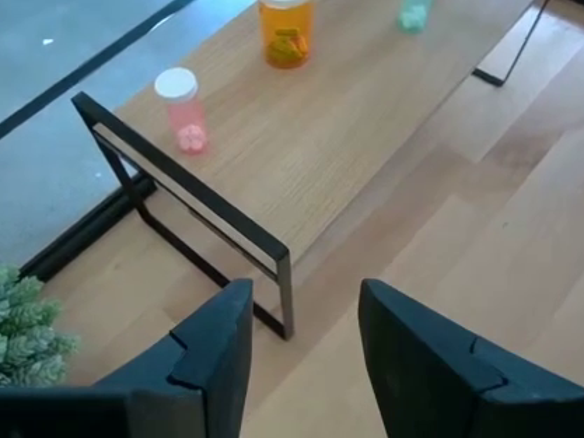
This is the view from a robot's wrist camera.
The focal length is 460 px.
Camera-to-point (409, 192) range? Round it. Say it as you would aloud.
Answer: forty-nine centimetres
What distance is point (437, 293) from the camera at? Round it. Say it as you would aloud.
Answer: forty-three centimetres
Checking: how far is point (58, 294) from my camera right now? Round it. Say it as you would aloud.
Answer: forty-three centimetres
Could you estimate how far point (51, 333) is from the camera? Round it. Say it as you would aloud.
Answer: thirty-two centimetres
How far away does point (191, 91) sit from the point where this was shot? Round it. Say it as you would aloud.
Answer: twenty-eight centimetres
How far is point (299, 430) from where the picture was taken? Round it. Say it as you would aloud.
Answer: thirty-seven centimetres
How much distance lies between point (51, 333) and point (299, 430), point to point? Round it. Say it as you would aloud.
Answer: twenty-one centimetres
